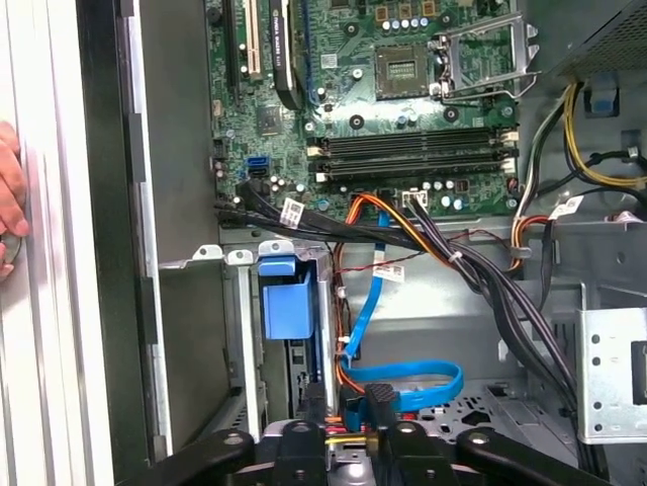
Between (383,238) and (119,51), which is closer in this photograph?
(119,51)

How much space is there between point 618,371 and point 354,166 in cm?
21.6

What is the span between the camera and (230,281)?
1.172 ft

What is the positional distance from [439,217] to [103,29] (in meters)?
0.254

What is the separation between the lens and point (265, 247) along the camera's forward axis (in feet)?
0.637

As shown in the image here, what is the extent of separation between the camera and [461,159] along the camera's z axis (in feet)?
1.036

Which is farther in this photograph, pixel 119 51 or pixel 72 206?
pixel 72 206

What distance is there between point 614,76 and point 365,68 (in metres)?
0.189

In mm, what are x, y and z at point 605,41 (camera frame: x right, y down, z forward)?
(167, -121, 233)

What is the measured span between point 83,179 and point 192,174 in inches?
6.34

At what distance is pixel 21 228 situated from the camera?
37.1 cm

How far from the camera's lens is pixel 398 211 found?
0.281 metres

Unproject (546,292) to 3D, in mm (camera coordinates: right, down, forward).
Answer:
(143, 28, 253)

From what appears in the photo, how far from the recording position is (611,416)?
0.586 ft

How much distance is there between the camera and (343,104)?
0.330 meters

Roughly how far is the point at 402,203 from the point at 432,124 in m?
0.073

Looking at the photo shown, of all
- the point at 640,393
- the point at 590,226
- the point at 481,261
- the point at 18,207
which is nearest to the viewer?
the point at 640,393

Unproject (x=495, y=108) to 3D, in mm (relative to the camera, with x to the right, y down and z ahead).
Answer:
(140, -111, 319)

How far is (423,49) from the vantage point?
12.63 inches

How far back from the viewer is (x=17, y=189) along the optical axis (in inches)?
14.47

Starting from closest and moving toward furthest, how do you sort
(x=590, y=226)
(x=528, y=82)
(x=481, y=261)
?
(x=590, y=226) < (x=481, y=261) < (x=528, y=82)

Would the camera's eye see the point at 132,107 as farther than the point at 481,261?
No

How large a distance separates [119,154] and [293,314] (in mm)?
110
